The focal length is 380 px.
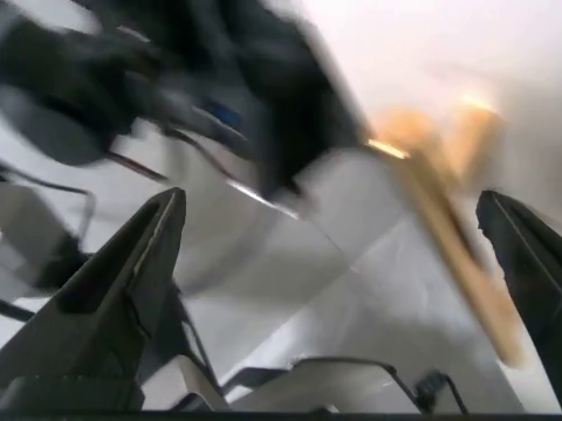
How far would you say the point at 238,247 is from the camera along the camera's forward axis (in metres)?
0.778

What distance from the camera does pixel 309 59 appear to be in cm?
18.1

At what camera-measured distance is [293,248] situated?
831 millimetres

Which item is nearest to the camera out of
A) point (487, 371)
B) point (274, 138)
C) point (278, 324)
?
point (274, 138)

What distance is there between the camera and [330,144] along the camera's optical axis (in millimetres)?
197

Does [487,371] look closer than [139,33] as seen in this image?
No

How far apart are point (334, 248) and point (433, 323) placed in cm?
26.6

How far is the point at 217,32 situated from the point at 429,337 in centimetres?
69.6

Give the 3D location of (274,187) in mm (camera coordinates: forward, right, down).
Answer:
(195, -3, -12)

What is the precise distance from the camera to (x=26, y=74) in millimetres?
221

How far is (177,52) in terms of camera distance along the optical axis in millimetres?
213

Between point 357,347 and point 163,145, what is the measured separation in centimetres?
55.9

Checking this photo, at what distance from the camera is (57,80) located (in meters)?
0.224

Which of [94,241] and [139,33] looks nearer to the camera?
[139,33]

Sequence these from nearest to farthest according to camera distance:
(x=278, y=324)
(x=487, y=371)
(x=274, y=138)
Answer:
(x=274, y=138)
(x=487, y=371)
(x=278, y=324)

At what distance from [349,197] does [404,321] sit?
0.281 metres

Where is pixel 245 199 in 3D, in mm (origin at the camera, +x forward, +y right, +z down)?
(728, -65, -21)

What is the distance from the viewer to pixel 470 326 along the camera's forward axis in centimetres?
68.6

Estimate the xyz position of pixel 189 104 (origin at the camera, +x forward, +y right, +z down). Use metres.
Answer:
(0.216, -0.050, -0.059)

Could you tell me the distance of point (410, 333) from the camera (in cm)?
74.3

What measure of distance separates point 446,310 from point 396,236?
0.695 ft

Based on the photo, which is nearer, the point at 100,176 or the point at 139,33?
the point at 139,33

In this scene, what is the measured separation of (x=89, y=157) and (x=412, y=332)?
682 millimetres
